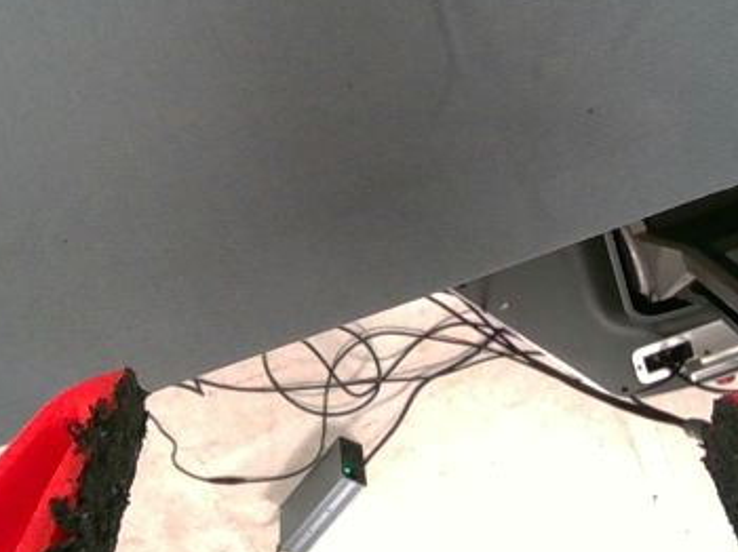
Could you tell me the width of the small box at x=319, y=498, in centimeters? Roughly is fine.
Roughly 8 centimeters.
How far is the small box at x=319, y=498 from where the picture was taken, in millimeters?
Its depth is about 1260 millimeters.
